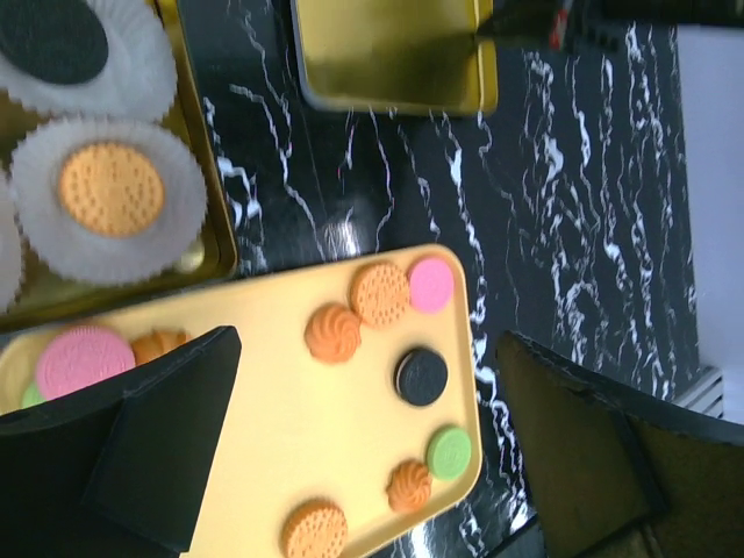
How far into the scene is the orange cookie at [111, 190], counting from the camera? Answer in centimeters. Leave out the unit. 23.2
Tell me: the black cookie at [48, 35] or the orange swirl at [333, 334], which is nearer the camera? black cookie
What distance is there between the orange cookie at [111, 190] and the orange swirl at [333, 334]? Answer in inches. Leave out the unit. 6.1
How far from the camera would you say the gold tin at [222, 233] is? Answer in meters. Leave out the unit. 0.249
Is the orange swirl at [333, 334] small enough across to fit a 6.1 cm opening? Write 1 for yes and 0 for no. 1
